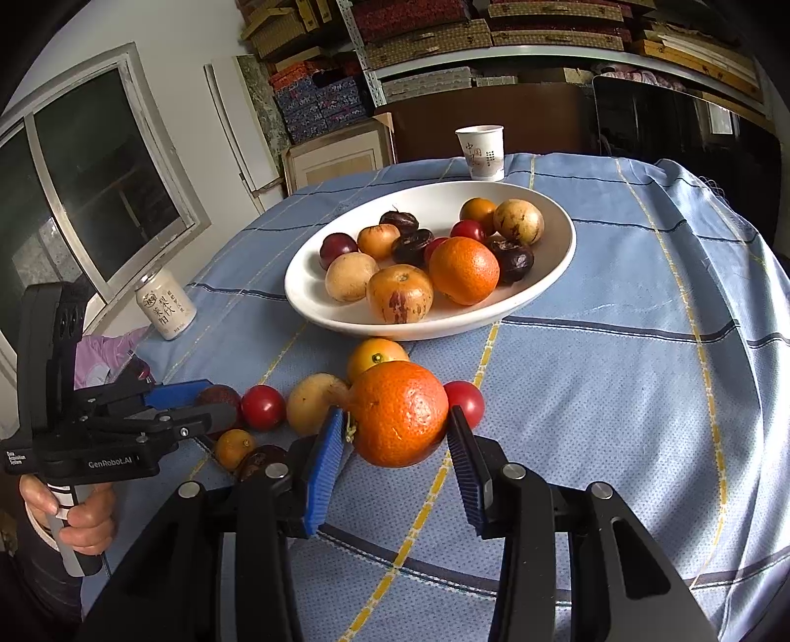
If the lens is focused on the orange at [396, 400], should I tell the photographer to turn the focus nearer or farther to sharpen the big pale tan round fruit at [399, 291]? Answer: Farther
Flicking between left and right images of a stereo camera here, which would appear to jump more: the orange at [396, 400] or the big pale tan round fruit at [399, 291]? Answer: The orange
